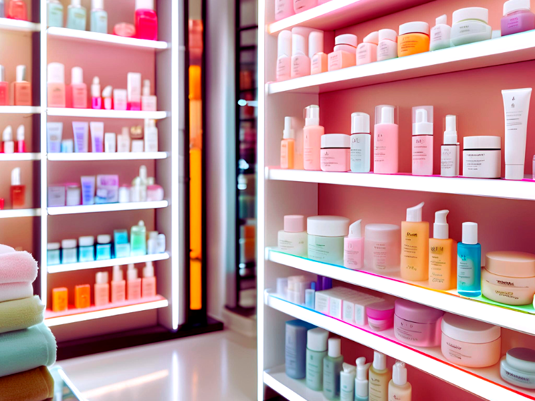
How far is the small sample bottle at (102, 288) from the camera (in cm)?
236.7
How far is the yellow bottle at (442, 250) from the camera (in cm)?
119.3
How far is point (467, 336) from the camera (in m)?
1.175
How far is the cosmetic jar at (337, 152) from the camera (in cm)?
145.4
